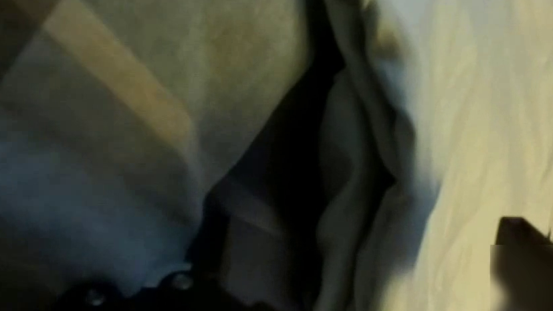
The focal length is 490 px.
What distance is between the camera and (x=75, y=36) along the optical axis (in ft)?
0.306

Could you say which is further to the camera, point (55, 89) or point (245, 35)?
point (245, 35)

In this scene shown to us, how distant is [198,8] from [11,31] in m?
0.043

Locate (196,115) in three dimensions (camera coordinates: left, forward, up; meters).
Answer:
(0.020, 0.123, 0.010)

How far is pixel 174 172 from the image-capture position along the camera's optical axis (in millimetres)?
121

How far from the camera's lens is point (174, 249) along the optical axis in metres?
0.131

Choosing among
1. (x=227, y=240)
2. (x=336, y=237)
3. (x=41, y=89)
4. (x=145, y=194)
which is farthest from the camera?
(x=336, y=237)

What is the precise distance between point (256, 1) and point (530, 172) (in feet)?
0.657

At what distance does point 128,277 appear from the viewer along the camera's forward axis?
4.79 inches

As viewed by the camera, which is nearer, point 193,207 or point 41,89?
point 41,89

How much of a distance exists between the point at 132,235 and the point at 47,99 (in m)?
0.040

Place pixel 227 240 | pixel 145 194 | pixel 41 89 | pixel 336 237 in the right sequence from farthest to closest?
1. pixel 336 237
2. pixel 227 240
3. pixel 145 194
4. pixel 41 89

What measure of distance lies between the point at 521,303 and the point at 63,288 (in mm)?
124

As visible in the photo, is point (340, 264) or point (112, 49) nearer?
point (112, 49)

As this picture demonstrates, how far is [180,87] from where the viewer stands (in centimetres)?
11.7

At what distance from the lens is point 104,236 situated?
11.2 centimetres

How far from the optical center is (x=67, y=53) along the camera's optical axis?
3.64 inches

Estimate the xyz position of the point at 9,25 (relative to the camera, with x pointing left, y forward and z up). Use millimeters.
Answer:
(45, 83, 22)

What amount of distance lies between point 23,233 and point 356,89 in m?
0.102

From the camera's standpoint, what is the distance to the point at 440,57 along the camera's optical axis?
165mm

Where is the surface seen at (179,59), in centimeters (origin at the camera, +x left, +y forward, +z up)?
(2.2, 11.4, 2.2)

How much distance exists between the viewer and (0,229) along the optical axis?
0.309 feet
